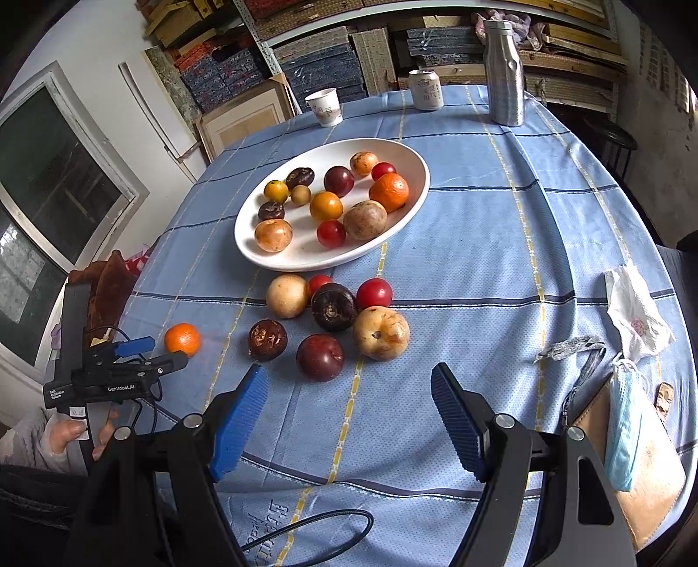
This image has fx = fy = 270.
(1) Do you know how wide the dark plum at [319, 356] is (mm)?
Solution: 37 millimetres
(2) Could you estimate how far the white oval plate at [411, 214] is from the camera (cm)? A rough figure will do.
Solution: 25 centimetres
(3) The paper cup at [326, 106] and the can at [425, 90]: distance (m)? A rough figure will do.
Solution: 0.22 metres
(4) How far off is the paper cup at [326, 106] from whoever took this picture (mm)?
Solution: 479 millimetres
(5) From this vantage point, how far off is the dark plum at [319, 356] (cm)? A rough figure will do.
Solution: 20 centimetres
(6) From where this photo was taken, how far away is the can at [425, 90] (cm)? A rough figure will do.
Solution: 40 centimetres
